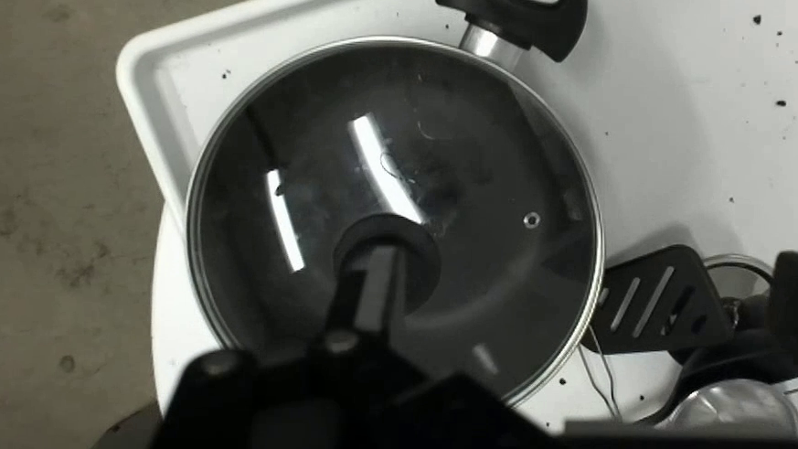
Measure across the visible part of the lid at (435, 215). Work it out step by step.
Physical size ≈ 23.9 cm
Edge pixels: (198, 167), (602, 249)
Size in pixels = √((602 - 198)² + (249 - 167)²) = 412 px
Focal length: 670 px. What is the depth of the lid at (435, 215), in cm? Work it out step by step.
Distance = focal length × physical size / size in pixels = 670 × 23.9 / 412 = 38.9 cm
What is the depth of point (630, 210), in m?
0.490
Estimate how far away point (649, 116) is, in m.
0.474
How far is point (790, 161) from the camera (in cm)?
47.5
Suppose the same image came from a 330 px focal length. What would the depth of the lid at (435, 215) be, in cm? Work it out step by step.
Distance = focal length × physical size / size in pixels = 330 × 23.9 / 412 = 19.1 cm
